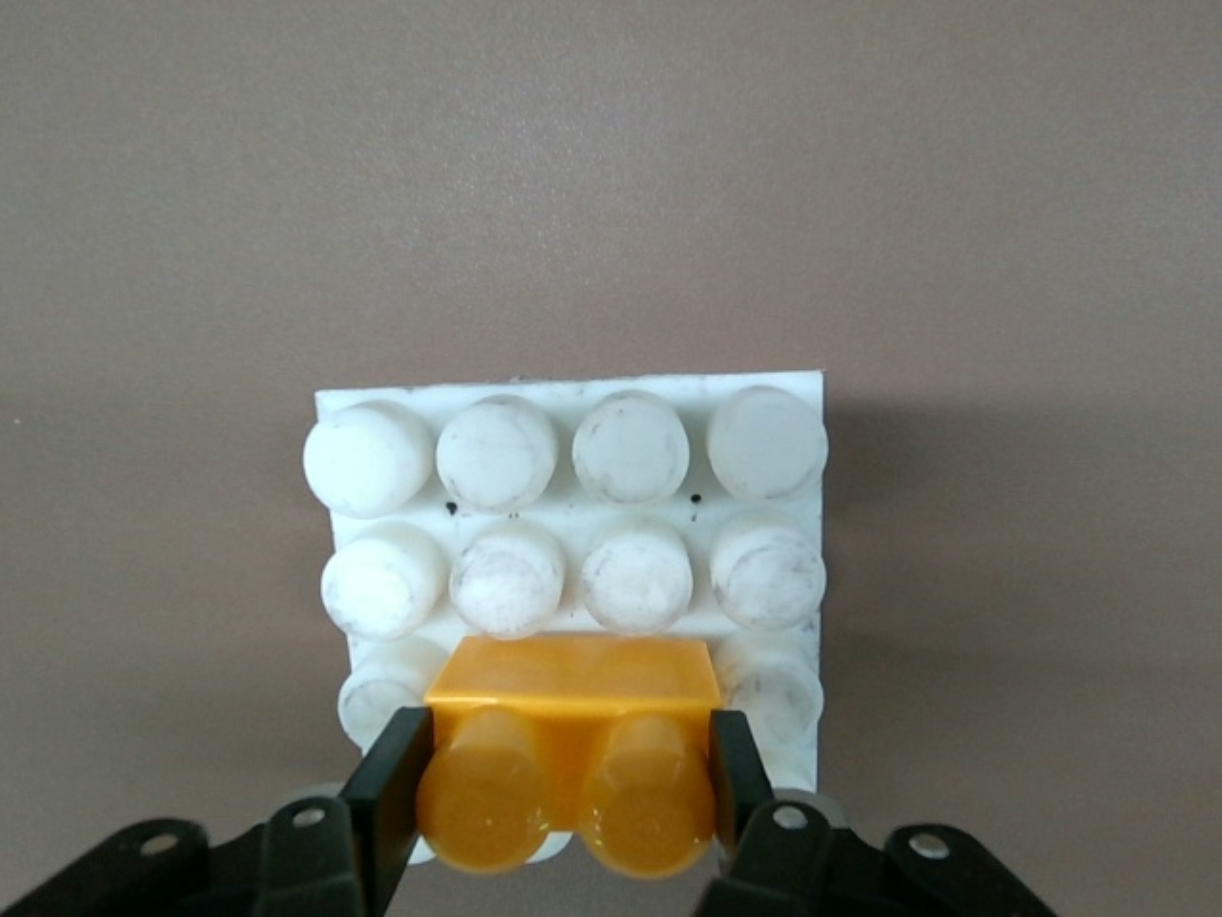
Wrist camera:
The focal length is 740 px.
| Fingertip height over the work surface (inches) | 1.7 |
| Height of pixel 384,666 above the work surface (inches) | 0.8 |
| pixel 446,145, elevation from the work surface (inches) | 0.0 |
